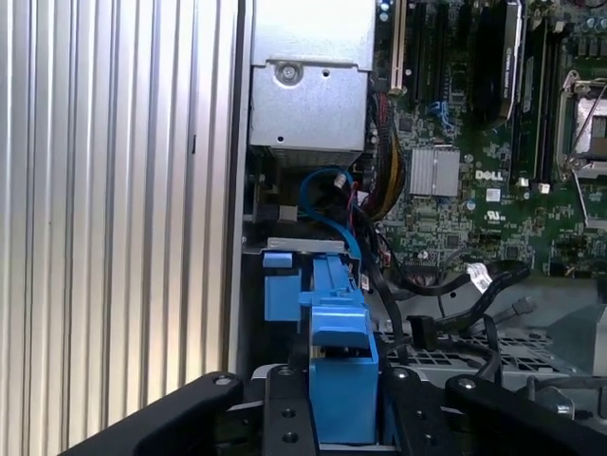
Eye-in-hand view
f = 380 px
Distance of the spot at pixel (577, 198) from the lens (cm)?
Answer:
34.7 centimetres
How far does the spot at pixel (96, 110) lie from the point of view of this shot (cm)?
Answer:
36.2 centimetres
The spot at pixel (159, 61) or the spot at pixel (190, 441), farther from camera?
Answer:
The spot at pixel (159, 61)
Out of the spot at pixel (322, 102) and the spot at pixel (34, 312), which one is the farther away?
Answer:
The spot at pixel (34, 312)
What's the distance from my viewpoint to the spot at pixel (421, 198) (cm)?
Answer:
34.4 centimetres
